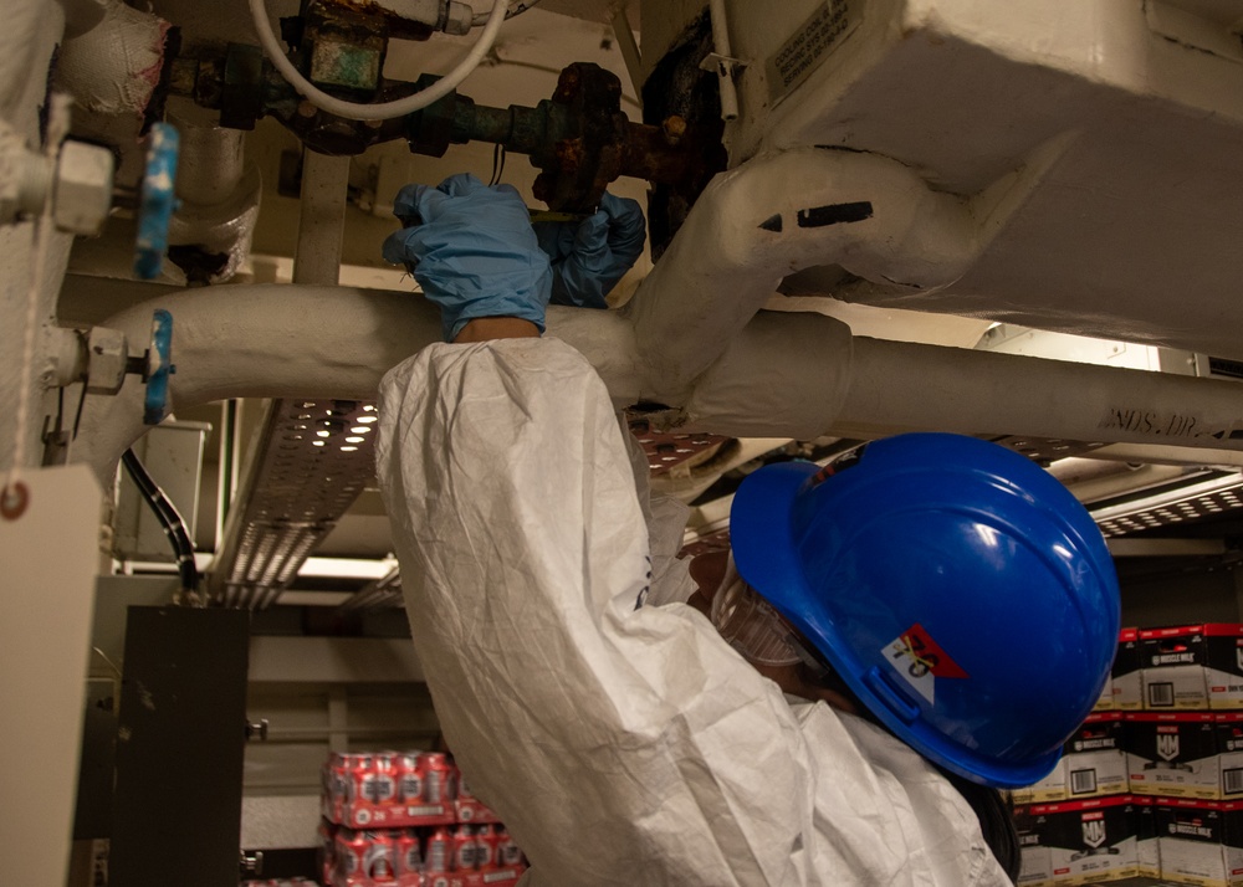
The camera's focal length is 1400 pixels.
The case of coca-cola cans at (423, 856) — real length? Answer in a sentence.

It's 38.0 centimetres long.

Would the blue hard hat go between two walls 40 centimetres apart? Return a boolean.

True

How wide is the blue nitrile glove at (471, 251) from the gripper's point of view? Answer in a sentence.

It measures about 9.0 centimetres.

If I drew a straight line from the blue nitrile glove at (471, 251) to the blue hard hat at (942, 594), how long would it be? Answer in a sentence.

My estimate is 38.2 centimetres.

